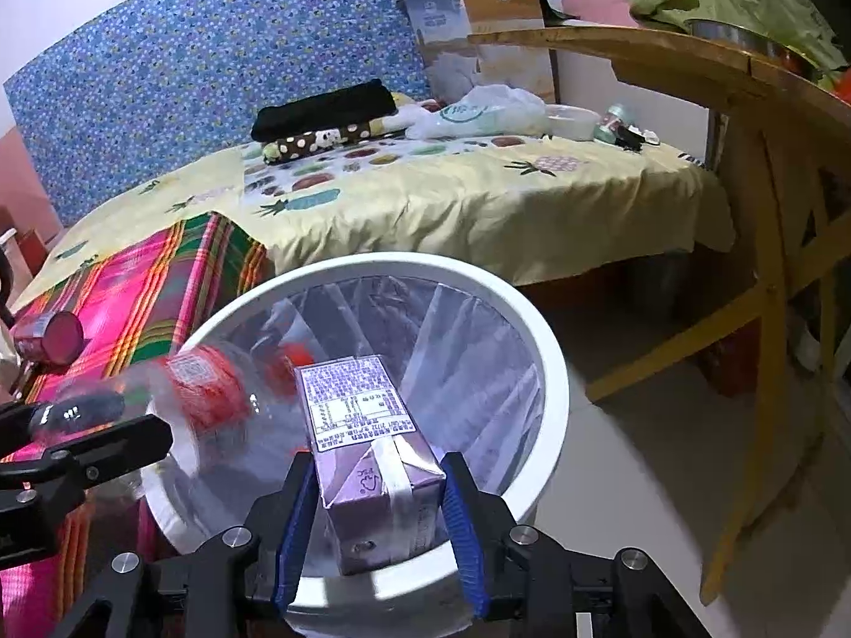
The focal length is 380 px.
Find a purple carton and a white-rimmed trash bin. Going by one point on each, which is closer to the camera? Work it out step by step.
Purple carton: at (381, 480), depth ≈ 10.6 cm
White-rimmed trash bin: at (467, 318), depth ≈ 25.4 cm
Depths: 10.6 < 25.4
Closer to the camera: purple carton
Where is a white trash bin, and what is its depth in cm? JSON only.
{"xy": [405, 617], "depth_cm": 16.5}
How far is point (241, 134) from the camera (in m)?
1.17
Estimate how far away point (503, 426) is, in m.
0.23
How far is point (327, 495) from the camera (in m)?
0.10
